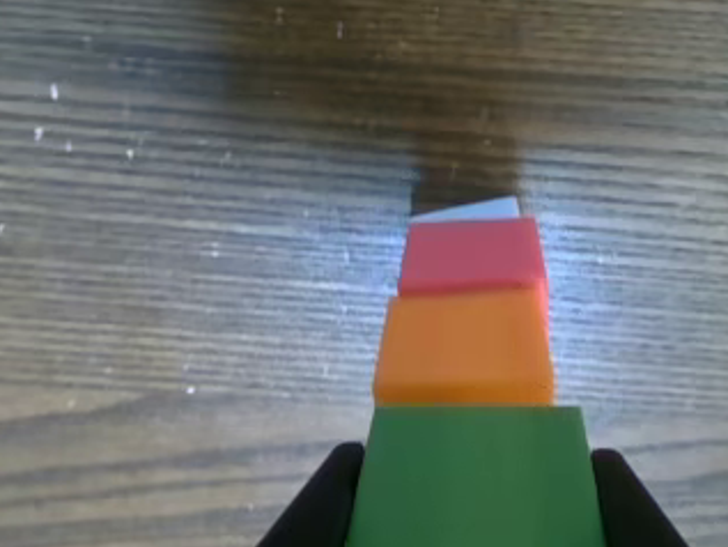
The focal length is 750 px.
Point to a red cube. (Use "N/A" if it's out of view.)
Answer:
(474, 260)
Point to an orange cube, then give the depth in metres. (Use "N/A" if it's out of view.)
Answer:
(462, 352), 0.112 m
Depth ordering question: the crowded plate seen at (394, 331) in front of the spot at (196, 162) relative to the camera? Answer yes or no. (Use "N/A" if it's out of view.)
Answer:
N/A
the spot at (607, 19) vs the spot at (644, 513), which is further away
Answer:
the spot at (607, 19)
